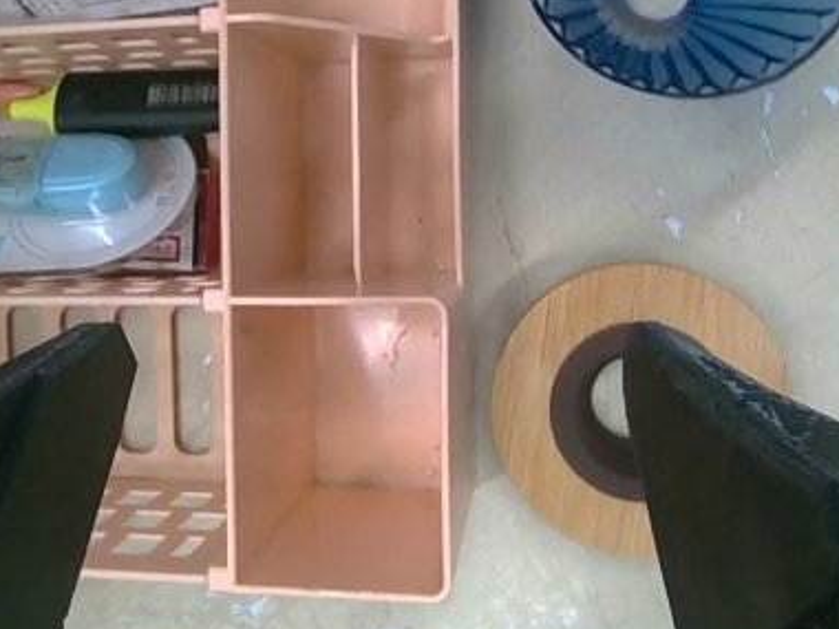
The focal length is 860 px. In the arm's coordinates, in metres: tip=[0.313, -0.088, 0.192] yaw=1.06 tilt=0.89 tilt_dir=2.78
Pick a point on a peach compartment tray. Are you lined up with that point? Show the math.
Peach compartment tray: at (299, 446)
Spot straight below the gripper: (444, 302)
Error right in the image ≈ -0.060 m
Error up in the image ≈ -0.056 m
Image right, in the arm's axes = (cos(yaw), sin(yaw)) = (cos(1.06), sin(1.06)) = (0.489, 0.872)
Image up, in the arm's axes = (-sin(yaw), cos(yaw)) = (-0.872, 0.489)
Move = error right · image right + error up · image up = -0.060 · (0.489, 0.872) + (-0.056) · (-0.872, 0.489) = (0.019, -0.080) m
Goal = tip + move = (0.313, -0.088) + (0.019, -0.080) = (0.332, -0.168) m
Length of the move = √(0.019² + (-0.080)²) = 0.082 m
Lined up (within 0.02 m)? 0.082 ≥ 0.02, so no
